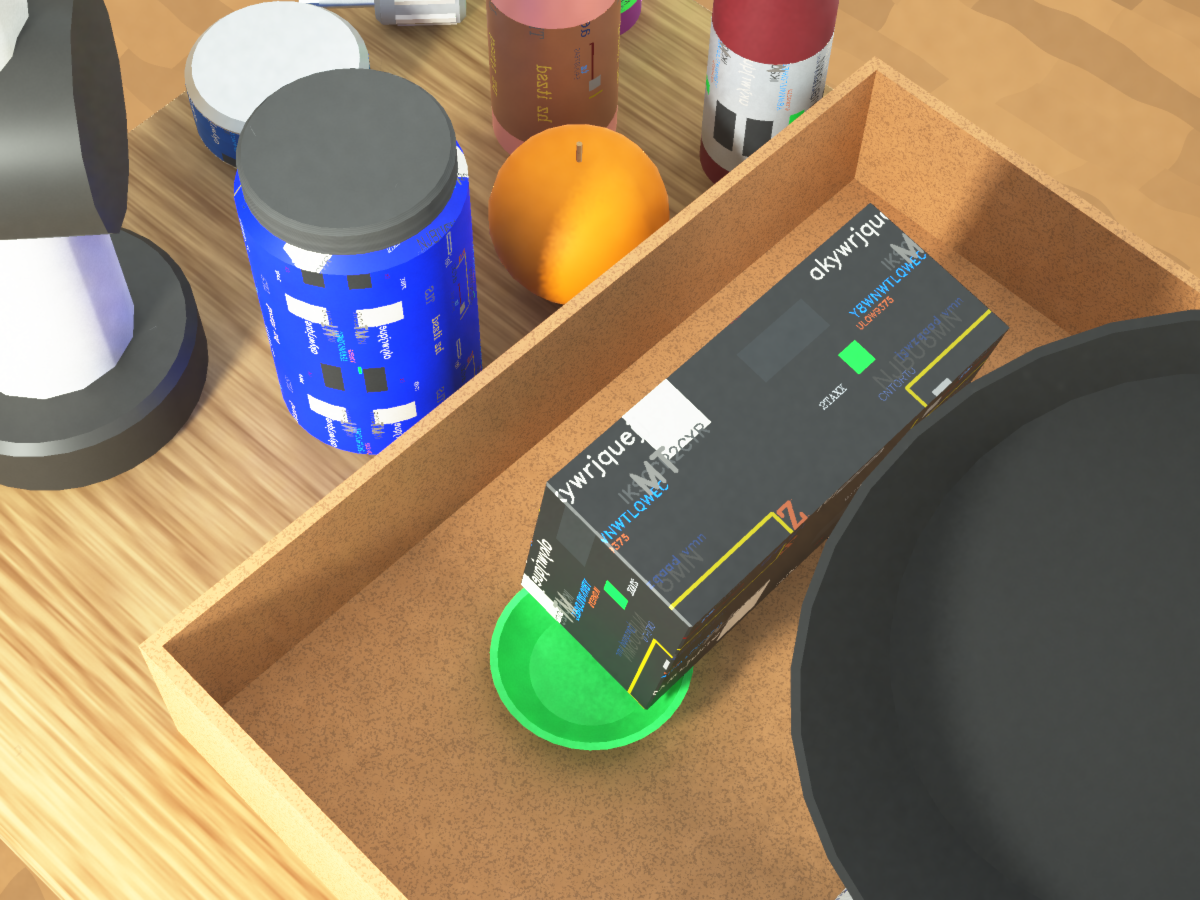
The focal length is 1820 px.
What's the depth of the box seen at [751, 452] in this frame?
24.6 inches

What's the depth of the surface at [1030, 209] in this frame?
30.2 inches

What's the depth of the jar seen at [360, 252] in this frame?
25.6 inches

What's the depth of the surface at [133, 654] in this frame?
28.2 inches

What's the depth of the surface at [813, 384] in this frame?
25.1 inches

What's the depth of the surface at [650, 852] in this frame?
26.6 inches

